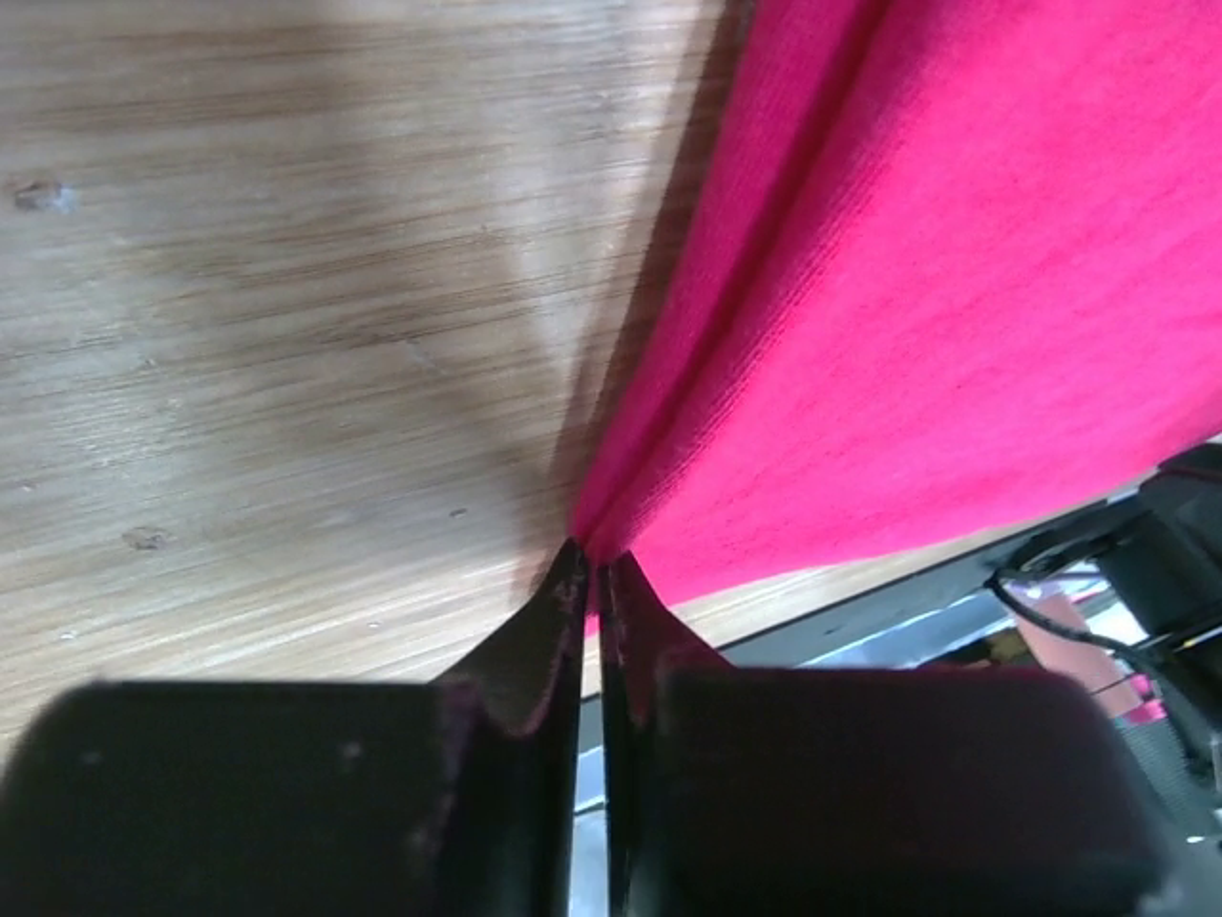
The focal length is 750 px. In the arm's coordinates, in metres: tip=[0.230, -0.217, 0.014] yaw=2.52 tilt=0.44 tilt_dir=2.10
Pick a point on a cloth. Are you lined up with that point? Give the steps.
Cloth: pixel (940, 325)
Going straight down, the gripper lands at: (586, 533)
Gap right in the picture ≈ 0.059 m
Gap up in the picture ≈ 0.046 m
Picture right, in the arm's axes = (cos(yaw), sin(yaw)) = (cos(2.52), sin(2.52)) = (-0.813, 0.582)
Picture up, in the arm's axes = (-sin(yaw), cos(yaw)) = (-0.582, -0.813)
Move = gap right × picture right + gap up × picture up = 0.059 × (-0.813, 0.582) + 0.046 × (-0.582, -0.813) = (-0.075, -0.003) m
Target = tip + move = (0.230, -0.217) + (-0.075, -0.003) = (0.155, -0.220) m
Distance to move = √((-0.075)² + (-0.003)²) = 0.075 m
Lined up (within 0.02 m)? 0.075 ≥ 0.02, so no
